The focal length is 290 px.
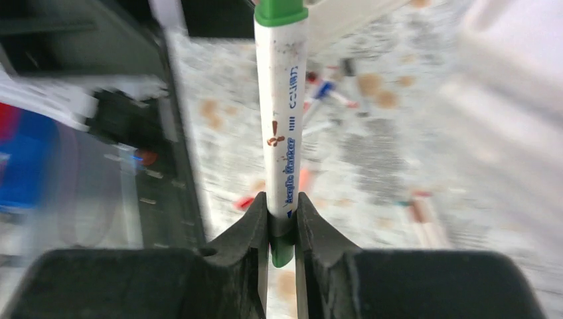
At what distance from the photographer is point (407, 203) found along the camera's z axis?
378mm

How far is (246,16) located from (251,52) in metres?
0.391

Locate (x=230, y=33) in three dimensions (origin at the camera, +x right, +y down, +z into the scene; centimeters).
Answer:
(-3.8, -9.1, 20.2)

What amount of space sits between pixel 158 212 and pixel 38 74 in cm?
43.8

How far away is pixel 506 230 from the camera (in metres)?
0.331

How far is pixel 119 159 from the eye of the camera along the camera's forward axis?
62.3 centimetres

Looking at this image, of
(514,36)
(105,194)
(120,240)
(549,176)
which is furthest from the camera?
(105,194)

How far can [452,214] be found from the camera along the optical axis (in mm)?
356

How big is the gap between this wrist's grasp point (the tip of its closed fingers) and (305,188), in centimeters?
29.4

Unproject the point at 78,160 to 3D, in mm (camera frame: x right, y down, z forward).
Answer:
(-497, -6, 685)

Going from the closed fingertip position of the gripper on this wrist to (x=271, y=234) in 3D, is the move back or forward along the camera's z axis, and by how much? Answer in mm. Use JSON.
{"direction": "back", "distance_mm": 35}

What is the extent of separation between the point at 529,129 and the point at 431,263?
0.430 meters

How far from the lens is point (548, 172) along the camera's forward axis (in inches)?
13.00

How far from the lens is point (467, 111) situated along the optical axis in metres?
0.382

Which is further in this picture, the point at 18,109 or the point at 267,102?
the point at 18,109

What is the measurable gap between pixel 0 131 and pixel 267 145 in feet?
2.840

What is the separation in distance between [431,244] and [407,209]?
50 millimetres

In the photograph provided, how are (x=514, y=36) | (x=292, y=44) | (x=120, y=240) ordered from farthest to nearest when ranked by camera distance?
(x=120, y=240) → (x=514, y=36) → (x=292, y=44)

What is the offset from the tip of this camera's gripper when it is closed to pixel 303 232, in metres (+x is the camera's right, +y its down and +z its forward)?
(0.007, 0.004, -0.058)

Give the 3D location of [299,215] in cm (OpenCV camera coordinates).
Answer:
(0.6, 2.0, 10.8)

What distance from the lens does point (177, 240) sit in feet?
1.661

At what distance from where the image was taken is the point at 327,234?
0.289 ft

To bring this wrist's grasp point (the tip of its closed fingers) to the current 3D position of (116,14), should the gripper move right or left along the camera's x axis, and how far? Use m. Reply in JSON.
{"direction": "left", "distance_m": 0.066}

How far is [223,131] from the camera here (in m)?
0.536

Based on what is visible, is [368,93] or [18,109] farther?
[18,109]

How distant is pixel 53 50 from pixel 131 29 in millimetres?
49

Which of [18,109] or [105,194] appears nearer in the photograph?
[105,194]
